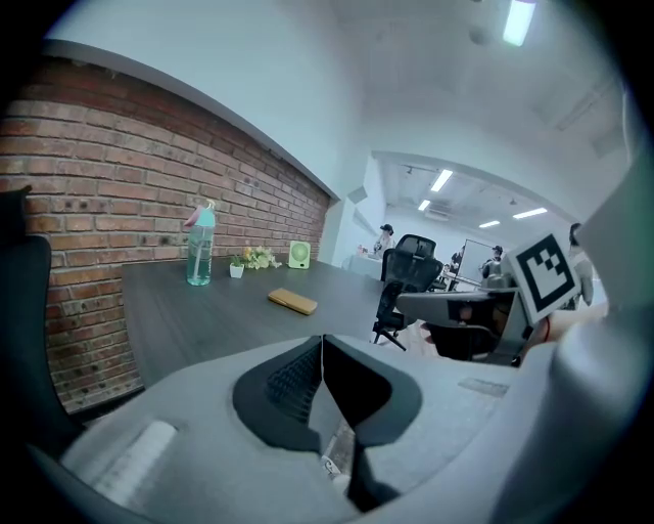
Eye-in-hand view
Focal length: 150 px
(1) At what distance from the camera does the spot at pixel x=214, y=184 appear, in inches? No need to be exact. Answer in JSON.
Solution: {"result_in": 24}
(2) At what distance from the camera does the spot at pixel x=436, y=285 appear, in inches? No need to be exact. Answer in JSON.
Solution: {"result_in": 138}
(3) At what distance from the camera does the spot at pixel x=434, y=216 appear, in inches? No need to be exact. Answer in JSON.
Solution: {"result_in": 179}
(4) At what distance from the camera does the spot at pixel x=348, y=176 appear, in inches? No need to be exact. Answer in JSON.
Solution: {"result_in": 64}
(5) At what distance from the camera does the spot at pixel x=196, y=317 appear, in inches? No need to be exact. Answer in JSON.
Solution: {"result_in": 11}
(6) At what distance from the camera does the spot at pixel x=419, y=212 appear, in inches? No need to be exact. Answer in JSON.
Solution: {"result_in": 186}
